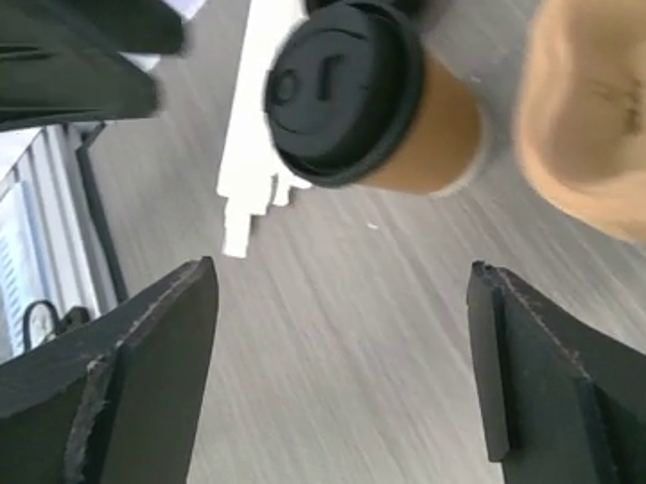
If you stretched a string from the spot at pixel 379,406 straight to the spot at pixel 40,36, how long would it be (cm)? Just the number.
25.7
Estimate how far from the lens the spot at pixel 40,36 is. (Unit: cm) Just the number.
21.6
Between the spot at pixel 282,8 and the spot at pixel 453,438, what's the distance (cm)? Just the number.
30.8
